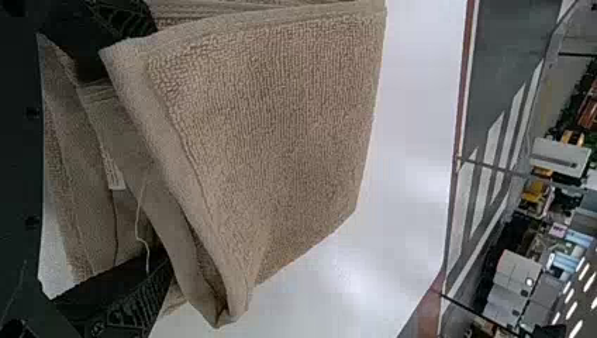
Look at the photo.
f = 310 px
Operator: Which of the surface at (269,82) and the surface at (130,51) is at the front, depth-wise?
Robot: surface at (130,51)
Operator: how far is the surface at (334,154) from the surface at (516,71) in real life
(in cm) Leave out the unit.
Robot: 418.7
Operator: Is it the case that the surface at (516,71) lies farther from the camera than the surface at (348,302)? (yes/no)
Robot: yes
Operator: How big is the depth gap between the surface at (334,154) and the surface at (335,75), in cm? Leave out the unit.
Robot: 2.9
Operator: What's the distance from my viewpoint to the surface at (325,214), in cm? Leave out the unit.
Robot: 24.2
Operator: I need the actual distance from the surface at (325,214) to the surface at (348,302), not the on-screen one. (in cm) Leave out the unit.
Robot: 22.0
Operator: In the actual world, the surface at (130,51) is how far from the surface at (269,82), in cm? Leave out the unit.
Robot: 7.0
